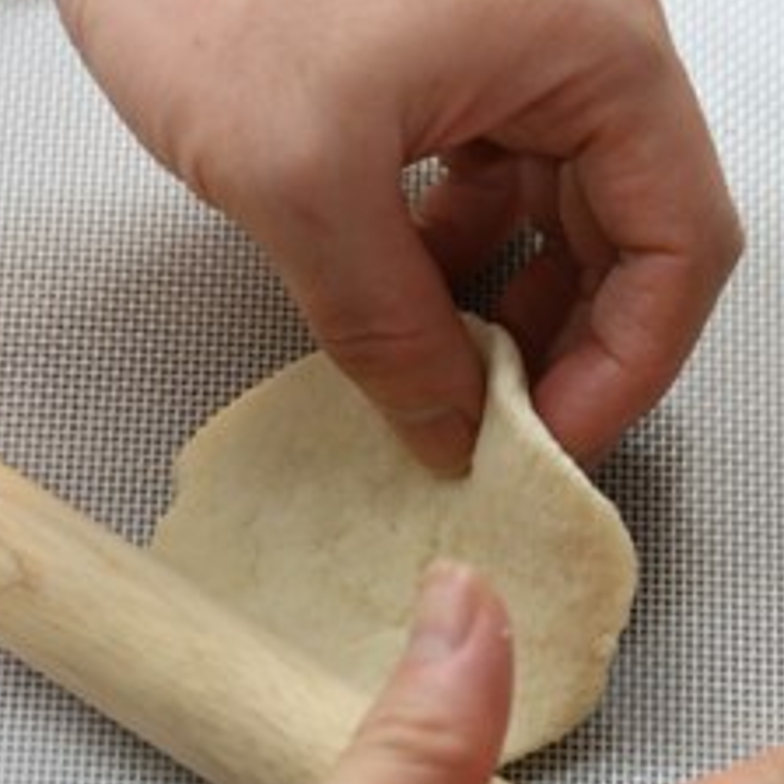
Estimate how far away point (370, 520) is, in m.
0.757
